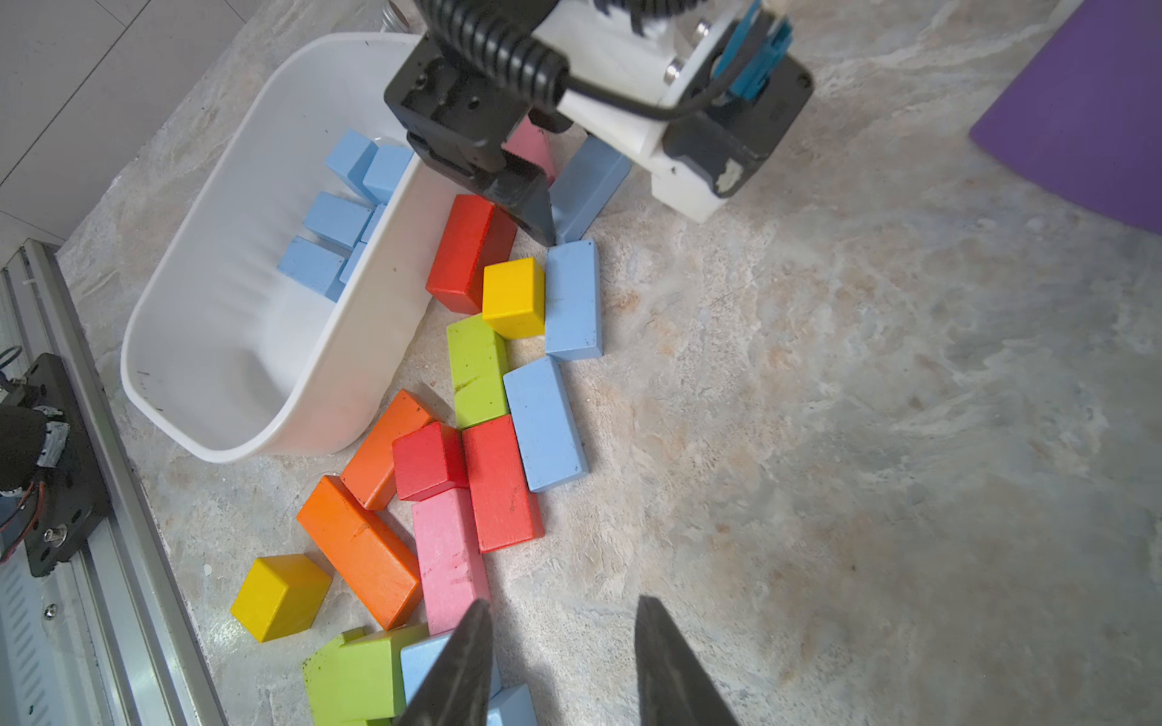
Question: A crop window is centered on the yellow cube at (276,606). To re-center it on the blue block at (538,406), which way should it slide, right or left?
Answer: Right

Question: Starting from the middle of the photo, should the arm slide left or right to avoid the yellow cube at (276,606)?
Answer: Right

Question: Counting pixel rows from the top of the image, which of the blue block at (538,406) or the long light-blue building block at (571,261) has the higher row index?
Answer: The blue block

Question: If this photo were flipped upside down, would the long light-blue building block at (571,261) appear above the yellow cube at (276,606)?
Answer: No

